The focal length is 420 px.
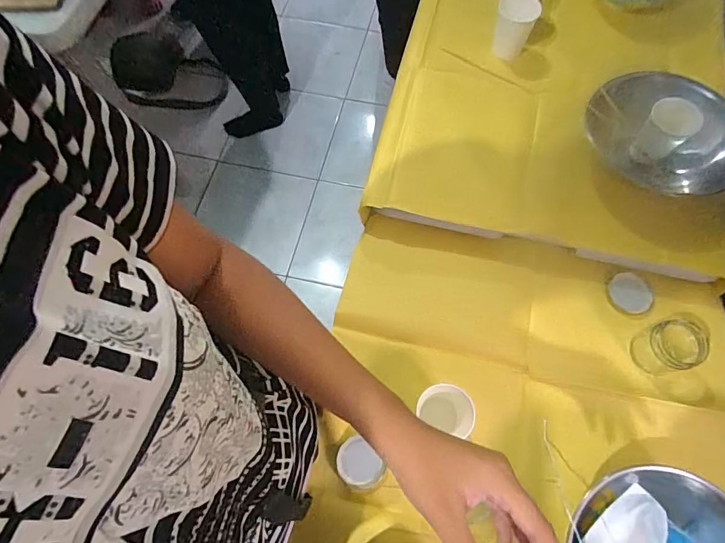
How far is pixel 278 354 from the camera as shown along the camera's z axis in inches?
13.22

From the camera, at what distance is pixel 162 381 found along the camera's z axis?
201 mm

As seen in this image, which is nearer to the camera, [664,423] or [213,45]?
[664,423]

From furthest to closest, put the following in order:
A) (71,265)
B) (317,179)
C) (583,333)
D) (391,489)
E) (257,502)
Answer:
1. (317,179)
2. (583,333)
3. (391,489)
4. (257,502)
5. (71,265)

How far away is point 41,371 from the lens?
16.5 centimetres

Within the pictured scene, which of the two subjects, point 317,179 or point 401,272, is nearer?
point 401,272

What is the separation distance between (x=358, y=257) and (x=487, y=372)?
0.278 meters

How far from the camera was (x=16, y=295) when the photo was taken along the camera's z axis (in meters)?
0.161

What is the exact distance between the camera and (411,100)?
79.5 cm

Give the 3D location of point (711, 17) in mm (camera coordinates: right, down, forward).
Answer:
(743, -539, 866)

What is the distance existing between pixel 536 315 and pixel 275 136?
129.4cm

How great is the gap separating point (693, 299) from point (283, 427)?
662 mm

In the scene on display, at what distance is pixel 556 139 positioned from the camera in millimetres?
748

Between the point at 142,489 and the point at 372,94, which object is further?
the point at 372,94

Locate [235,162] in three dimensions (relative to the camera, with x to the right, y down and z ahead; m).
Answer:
(-0.480, -0.417, 1.638)

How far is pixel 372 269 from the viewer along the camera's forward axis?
27.62 inches

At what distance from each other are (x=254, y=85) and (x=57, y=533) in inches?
70.09

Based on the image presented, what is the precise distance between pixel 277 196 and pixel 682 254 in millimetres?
1293

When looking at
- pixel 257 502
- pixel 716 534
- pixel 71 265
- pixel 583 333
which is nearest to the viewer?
pixel 71 265

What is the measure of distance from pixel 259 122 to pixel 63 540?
163.6 cm

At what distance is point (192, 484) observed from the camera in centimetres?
22.7

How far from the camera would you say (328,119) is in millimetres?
1652

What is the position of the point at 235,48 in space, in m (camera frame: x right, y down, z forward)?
(-0.485, -0.863, 1.663)
